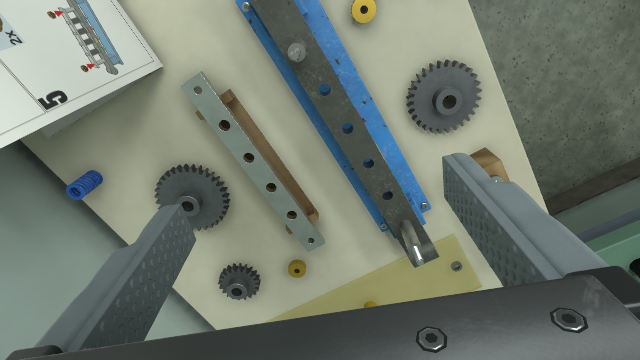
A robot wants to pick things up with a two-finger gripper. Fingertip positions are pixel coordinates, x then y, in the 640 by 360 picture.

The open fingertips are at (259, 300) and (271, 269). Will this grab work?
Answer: No

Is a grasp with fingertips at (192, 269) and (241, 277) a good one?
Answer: No

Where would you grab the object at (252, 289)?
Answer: [[213, 273], [266, 285]]

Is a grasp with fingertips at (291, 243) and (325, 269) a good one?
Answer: No

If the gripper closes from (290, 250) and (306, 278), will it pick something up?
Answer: Yes

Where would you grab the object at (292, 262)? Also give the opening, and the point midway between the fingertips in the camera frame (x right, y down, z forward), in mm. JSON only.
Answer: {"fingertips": [[281, 264], [312, 266]], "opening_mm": 49, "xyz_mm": [-36, 134, 556]}

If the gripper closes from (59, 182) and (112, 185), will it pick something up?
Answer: No

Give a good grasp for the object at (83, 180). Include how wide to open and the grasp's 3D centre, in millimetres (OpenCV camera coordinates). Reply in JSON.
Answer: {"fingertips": [[75, 168], [102, 193]], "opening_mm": 45, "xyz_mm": [-313, 2, 479]}

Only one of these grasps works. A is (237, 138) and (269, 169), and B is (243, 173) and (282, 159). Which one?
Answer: B

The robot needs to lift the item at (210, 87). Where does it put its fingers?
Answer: [[234, 162], [293, 173]]

